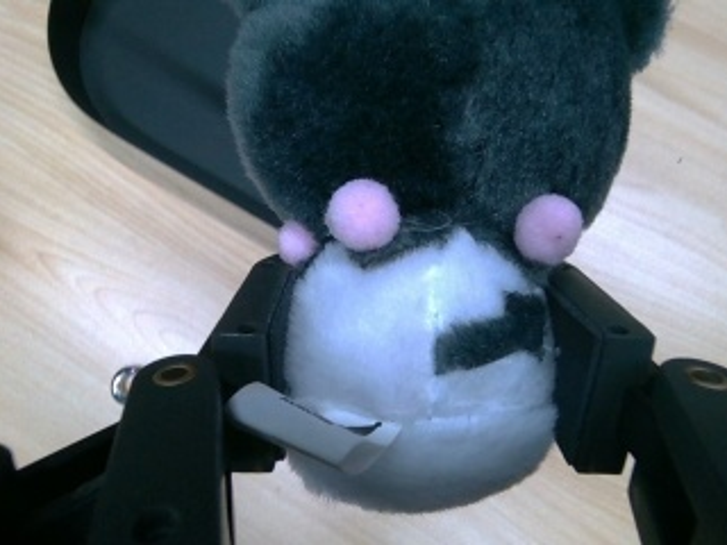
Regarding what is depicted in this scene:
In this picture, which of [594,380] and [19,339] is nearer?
[594,380]

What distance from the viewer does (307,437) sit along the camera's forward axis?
0.213 ft

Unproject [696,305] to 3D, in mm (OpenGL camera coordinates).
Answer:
(196, -19, -286)

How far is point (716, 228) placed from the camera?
0.289m

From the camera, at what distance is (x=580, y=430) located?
7.4 cm

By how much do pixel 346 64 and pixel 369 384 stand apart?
0.140ft

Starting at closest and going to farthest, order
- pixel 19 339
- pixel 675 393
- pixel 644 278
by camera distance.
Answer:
pixel 675 393 < pixel 644 278 < pixel 19 339

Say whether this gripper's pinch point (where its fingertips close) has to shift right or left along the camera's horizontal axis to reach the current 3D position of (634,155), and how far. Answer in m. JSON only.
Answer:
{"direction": "right", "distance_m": 0.155}

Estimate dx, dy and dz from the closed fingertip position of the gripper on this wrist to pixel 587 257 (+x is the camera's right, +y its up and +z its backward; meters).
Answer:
(0.124, 0.015, -0.182)

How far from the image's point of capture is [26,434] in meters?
0.311

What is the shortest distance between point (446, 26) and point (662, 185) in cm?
29.0

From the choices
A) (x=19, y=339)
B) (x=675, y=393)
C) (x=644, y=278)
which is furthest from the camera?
(x=19, y=339)

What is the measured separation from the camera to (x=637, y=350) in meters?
0.070

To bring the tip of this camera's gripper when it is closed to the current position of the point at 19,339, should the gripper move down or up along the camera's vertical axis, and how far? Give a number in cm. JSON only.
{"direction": "down", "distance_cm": 3.7}

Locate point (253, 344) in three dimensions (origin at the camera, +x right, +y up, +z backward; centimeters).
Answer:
(-1.6, -1.0, -7.2)

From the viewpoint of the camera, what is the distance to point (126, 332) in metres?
0.312

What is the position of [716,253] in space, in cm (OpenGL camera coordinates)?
(20.9, 1.1, -28.8)

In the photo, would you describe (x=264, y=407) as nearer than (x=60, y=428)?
Yes

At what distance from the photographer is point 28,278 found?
0.320 meters

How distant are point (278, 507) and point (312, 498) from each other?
2.1cm

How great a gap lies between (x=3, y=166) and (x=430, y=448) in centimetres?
37.2

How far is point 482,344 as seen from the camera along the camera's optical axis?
6.8 centimetres

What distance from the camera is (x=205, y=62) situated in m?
0.321

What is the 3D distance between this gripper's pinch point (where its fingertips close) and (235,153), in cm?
23.6

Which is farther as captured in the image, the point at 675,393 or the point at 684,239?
the point at 684,239

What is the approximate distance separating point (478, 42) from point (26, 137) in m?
0.364
